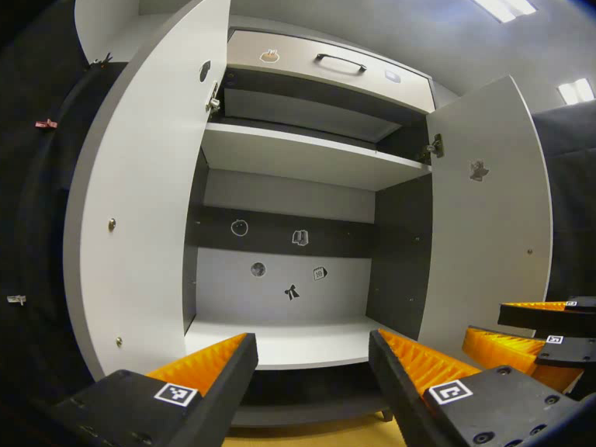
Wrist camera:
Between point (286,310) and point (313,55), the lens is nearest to point (313,55).
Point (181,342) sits 328 millimeters from the camera.
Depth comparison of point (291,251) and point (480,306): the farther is point (291,251).
